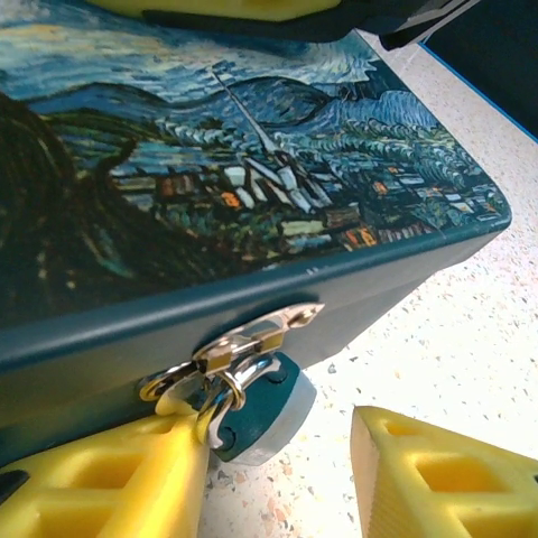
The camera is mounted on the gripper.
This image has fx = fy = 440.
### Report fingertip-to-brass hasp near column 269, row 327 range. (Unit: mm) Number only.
34

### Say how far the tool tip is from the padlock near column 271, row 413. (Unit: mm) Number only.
12

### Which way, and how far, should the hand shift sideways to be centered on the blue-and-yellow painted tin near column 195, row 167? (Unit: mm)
left: 13

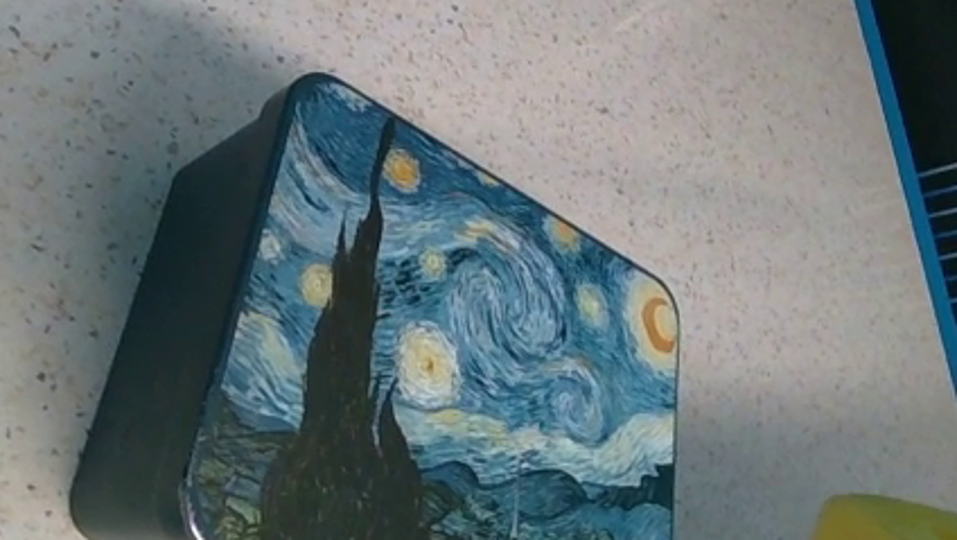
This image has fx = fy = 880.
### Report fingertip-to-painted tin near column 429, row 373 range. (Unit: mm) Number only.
146

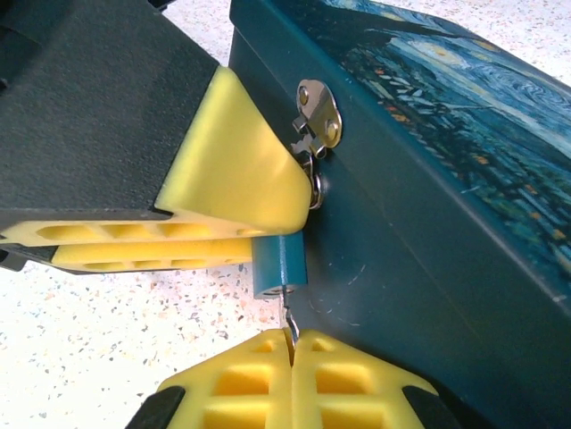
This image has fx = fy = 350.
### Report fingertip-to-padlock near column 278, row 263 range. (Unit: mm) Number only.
24

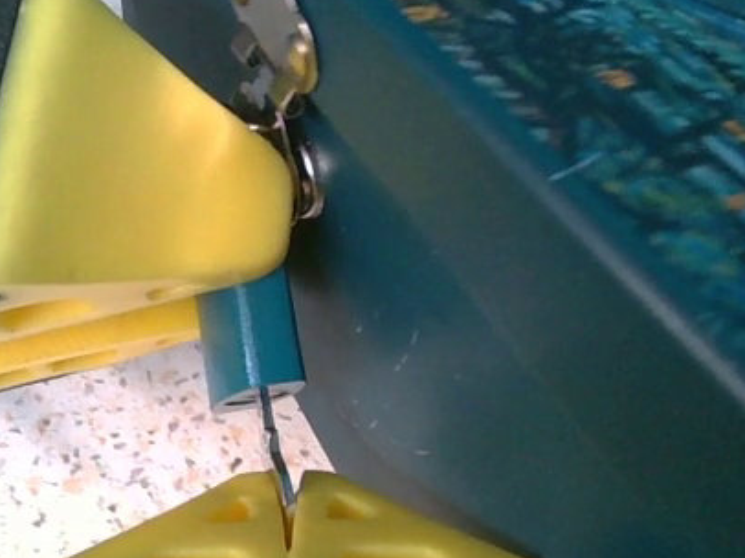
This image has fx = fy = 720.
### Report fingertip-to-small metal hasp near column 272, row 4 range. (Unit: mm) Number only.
63

